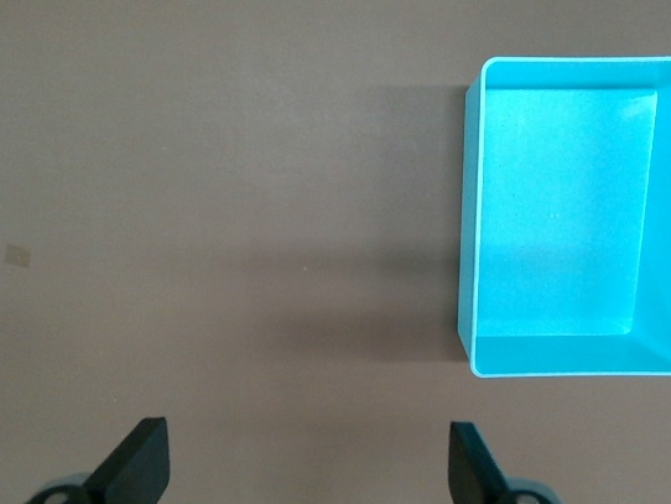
Question: Say the depth of the surface at (216,332). Answer in a sentence.
Answer: From the look of it, the surface at (216,332) is 603 mm from the camera.

Question: In the actual world, the surface at (216,332) is how far from the surface at (238,182)? Answer in a sentence.
Answer: The real-world distance between the surface at (216,332) and the surface at (238,182) is approximately 189 mm.

Question: From this vantage point, how far off is the surface at (306,472)? Answer in a sentence.
Answer: The range from the camera to the surface at (306,472) is 630 mm.

